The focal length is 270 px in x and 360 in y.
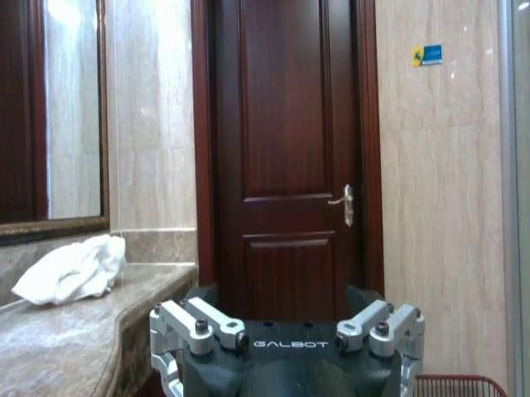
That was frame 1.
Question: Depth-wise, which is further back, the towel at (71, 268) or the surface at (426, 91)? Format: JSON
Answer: {"answer": "surface at (426, 91)"}

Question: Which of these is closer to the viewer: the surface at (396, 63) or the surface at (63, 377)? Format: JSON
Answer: {"answer": "surface at (63, 377)"}

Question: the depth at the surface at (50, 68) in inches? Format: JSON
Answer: {"answer_in": 50.6}

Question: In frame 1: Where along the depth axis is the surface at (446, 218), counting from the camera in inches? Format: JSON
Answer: {"answer_in": 45.8}

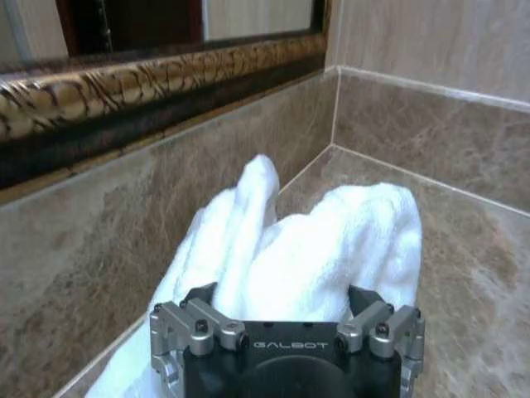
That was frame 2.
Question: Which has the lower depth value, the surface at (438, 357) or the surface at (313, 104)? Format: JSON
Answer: {"answer": "surface at (438, 357)"}

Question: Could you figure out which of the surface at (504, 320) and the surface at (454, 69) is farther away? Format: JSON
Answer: {"answer": "surface at (454, 69)"}

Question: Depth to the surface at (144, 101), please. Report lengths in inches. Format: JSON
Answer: {"answer_in": 8.5}

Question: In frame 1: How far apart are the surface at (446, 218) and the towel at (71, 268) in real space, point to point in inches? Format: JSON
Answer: {"answer_in": 55.5}

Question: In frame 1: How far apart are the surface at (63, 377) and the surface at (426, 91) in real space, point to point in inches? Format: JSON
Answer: {"answer_in": 55.0}

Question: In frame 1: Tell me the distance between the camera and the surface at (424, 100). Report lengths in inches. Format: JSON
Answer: {"answer_in": 46.5}

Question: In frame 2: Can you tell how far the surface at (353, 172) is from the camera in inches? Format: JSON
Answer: {"answer_in": 19.0}

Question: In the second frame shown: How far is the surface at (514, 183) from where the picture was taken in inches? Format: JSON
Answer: {"answer_in": 16.3}

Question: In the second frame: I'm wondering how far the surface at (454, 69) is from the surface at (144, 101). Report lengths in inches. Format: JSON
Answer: {"answer_in": 18.1}

